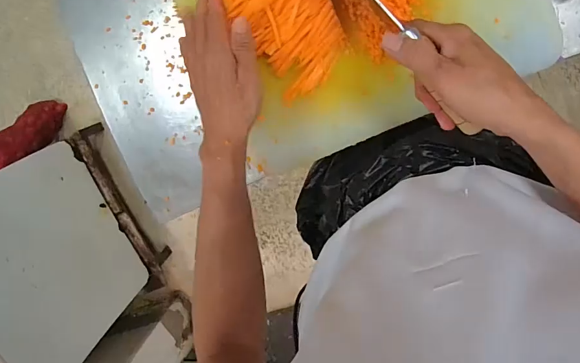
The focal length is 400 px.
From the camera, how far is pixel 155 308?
1.513 m

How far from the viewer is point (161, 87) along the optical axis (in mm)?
511

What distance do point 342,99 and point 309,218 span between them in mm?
163

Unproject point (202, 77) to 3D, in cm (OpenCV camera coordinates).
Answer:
(-9.3, -10.6, 39.5)

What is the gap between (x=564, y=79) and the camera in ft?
3.575

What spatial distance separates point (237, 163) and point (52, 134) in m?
1.402

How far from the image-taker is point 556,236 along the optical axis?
0.228 metres

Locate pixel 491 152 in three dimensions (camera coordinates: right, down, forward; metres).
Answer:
(0.200, -0.030, 0.362)

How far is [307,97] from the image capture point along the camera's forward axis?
0.438 metres

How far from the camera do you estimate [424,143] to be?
1.267ft

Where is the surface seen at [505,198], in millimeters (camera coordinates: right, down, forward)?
(169, 13, 281)

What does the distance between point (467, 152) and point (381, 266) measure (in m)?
0.171

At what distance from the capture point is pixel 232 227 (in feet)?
1.255

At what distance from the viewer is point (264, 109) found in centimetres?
45.4

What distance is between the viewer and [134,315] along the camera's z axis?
4.524 feet
